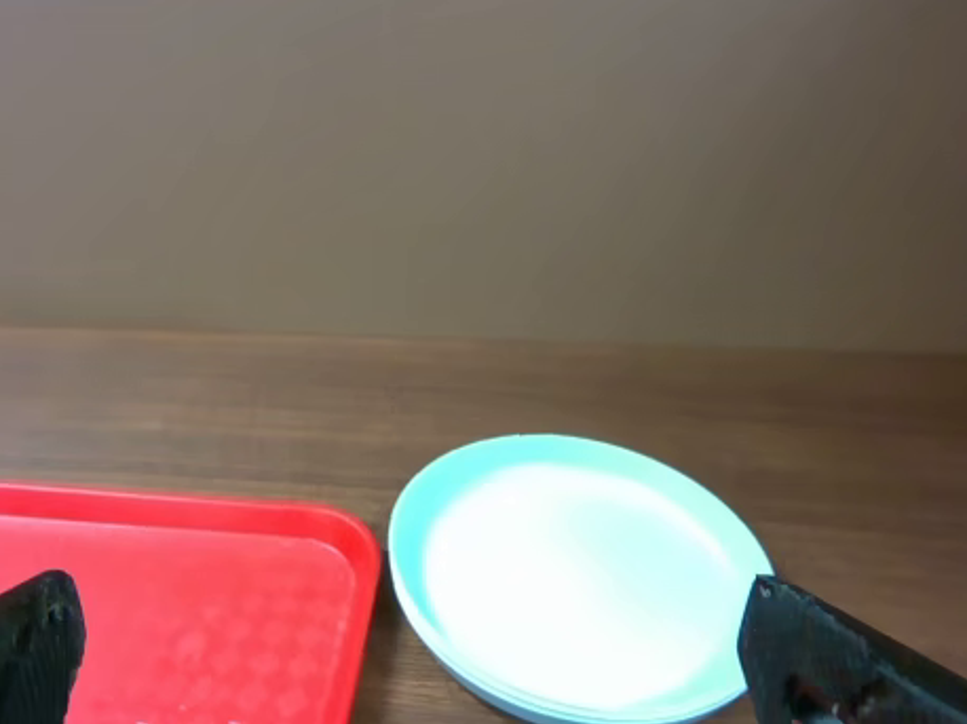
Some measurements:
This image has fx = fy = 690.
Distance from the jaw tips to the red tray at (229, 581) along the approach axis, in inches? 8in
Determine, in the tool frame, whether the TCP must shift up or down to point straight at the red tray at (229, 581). Down
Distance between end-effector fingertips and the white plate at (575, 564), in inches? 11in
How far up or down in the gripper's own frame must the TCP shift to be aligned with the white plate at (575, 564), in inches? Down by 7in
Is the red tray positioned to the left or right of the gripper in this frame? Left
